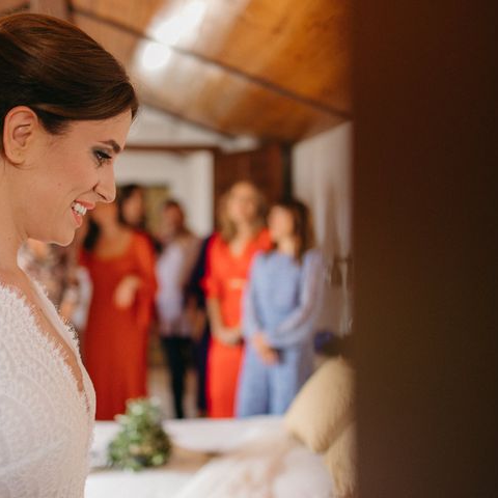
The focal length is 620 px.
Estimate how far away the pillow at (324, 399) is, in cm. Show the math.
Endpoints: (350, 363), (293, 435)
True size: about 25.9 cm
Size in the image = sqrt((350 - 293)^2 + (435 - 363)^2) = 92 px
Depth = focal length * true size / size in the image = 620 * 25.9 / 92 = 174.5 cm
